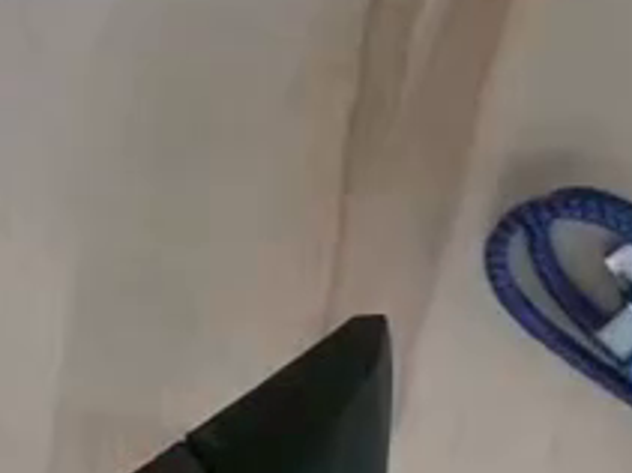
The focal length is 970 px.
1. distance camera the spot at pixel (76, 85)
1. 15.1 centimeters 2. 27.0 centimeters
1
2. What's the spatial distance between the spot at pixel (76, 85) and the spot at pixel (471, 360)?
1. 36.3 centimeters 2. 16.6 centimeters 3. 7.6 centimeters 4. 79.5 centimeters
3
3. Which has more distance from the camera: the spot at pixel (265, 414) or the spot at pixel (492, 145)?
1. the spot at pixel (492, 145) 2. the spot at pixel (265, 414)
1
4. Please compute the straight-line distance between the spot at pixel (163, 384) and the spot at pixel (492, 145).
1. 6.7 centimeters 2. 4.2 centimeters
1
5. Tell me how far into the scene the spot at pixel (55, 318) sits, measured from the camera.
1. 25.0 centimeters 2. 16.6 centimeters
2
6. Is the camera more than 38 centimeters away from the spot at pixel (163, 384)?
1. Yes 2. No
2
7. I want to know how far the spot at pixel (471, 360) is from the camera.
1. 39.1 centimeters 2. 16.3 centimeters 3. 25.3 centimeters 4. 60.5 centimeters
2
